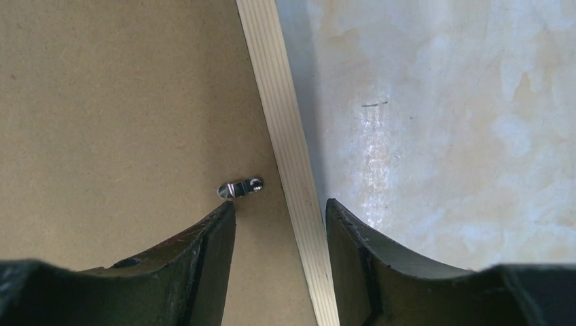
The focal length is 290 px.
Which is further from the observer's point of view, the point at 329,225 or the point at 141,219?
the point at 141,219

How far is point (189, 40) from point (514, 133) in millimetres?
166

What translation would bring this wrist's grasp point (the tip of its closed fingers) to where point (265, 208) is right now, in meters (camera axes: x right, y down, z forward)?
(-0.008, 0.003, 0.006)

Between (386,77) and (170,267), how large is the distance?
0.406 feet

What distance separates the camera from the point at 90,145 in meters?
0.150

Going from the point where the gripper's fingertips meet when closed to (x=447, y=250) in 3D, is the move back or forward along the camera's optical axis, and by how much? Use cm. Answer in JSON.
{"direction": "forward", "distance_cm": 1.9}

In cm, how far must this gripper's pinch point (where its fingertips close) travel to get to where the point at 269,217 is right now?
1.3

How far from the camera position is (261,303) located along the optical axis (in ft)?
0.571

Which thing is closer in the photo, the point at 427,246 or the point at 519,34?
the point at 519,34

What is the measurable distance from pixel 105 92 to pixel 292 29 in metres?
0.096

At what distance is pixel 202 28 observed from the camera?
0.434 ft

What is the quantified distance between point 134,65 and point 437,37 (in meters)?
0.143

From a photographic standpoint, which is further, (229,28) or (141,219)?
(141,219)

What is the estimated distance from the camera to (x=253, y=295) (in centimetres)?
17.3

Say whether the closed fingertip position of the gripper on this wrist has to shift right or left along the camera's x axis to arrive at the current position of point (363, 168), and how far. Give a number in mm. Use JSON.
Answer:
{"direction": "right", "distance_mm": 43}

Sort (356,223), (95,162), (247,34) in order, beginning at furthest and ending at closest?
(95,162) > (247,34) > (356,223)

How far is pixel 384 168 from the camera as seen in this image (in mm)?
154

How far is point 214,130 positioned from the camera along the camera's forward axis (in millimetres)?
146

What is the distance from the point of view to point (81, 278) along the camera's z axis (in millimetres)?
40

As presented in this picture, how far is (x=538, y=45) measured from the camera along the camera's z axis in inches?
5.35

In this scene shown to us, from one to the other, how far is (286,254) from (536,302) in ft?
0.456

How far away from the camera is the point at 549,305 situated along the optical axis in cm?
3.1

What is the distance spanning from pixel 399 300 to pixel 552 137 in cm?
15.3

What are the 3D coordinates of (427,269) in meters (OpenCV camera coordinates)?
(0.032, 0.024, 0.066)

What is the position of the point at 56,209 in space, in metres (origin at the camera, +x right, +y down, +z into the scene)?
(-0.130, 0.025, 0.162)

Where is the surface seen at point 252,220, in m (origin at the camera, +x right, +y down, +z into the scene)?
(-0.019, 0.030, 0.158)

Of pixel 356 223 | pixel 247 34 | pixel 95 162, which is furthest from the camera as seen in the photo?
pixel 95 162
